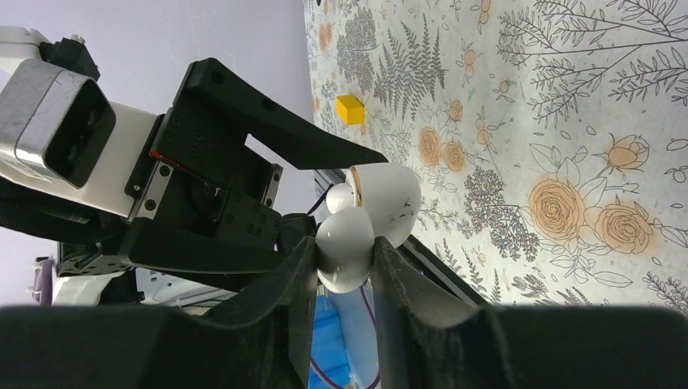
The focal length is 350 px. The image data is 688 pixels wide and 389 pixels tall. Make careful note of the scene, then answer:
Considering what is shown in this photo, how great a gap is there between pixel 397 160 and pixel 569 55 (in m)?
0.240

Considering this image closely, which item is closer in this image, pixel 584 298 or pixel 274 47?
pixel 584 298

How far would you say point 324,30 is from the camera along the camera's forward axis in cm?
58.0

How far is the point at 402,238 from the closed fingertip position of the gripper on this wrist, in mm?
27

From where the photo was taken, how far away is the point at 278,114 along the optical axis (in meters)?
0.211

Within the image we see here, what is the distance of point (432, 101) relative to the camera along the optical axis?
0.324m

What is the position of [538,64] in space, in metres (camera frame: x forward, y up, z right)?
(0.210, 0.081, 0.115)

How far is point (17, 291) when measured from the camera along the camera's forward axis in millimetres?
749

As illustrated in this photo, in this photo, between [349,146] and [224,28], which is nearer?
[349,146]

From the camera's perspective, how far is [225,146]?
212 millimetres

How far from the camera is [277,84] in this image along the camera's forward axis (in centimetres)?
75.8

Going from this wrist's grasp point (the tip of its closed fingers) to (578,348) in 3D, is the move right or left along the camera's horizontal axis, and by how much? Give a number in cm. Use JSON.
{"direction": "right", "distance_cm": 2.1}

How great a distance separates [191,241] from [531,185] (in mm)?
211

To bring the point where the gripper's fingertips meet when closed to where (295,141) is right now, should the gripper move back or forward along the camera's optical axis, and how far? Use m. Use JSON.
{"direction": "forward", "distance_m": 0.071}

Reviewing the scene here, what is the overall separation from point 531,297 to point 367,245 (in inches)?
7.29

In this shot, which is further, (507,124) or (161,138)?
(507,124)

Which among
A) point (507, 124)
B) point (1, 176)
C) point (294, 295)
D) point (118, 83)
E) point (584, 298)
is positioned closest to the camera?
point (294, 295)

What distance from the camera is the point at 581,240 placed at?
0.672 feet

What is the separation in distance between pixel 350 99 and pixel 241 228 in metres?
0.333

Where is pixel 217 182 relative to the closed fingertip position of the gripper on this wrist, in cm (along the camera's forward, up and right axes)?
(5.8, 2.8, -7.6)

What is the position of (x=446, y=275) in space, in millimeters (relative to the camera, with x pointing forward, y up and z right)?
(361, -80, 102)

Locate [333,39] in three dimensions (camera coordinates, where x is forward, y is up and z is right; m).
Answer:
(0.554, 0.253, -0.023)

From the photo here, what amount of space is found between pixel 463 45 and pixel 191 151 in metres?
0.213

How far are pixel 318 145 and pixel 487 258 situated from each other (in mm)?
174

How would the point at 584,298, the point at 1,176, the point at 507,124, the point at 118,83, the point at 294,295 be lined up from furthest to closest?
the point at 118,83 → the point at 507,124 → the point at 584,298 → the point at 1,176 → the point at 294,295

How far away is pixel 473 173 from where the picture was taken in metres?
0.288

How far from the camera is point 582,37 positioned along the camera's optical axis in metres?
0.181
